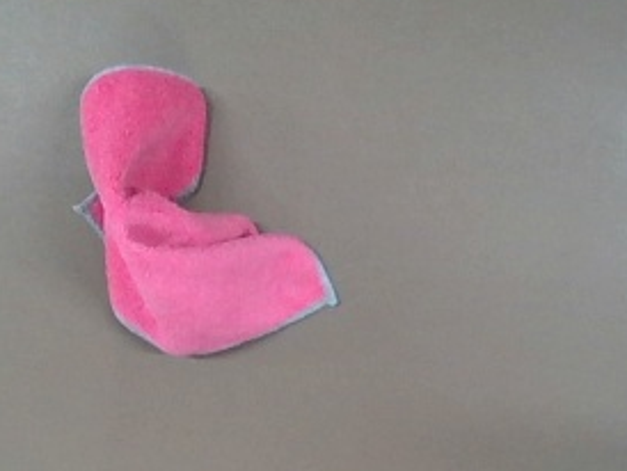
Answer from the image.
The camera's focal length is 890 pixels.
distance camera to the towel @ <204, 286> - 0.490 m.
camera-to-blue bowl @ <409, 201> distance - Blue bowl not visible.
